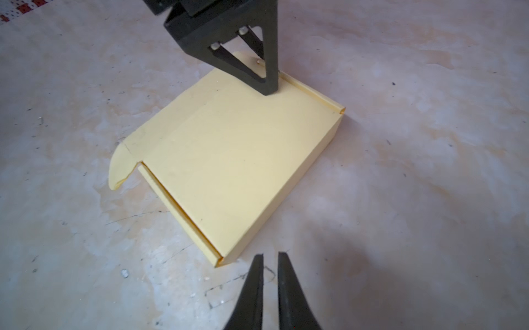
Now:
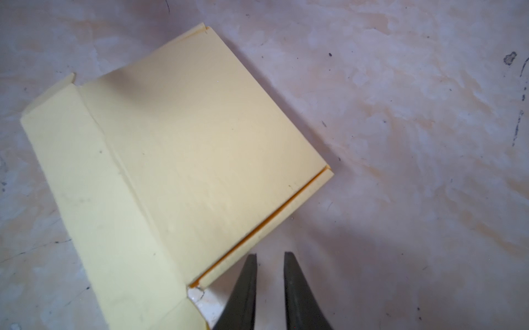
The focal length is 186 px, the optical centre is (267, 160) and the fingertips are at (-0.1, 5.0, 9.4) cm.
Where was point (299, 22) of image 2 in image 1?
[364, 56]
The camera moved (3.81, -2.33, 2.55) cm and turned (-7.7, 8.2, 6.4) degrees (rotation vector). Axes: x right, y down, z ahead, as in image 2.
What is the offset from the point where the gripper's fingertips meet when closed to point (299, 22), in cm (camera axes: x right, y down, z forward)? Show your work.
Same point in image 1: (364, 56)
Lens distortion: small
Corrected for the turn = (364, 56) rotated by (7.7, -8.2, -6.4) degrees = (326, 19)
Shift in x = 326 - 299 = 27 px
Pixels from centre = 326 - 267 = 59 px
Depth = (focal length * move right - pixels from centre * move ahead) / shift = (186 * 3.81 - 59 * 2.55) / 27 = (708.66 - 150.45) / 27 = 558.21 / 27 = 20.7 cm
Right of the camera ≈ 3.5 cm
Down from the camera ≈ -14.5 cm
From the fingertips = (right, down, depth) - fingertips = (3.5, -14.5, 20.7) - (-0.1, 5.0, 9.4) = (3.6, -19.5, 11.3) cm
Between the fingers? no
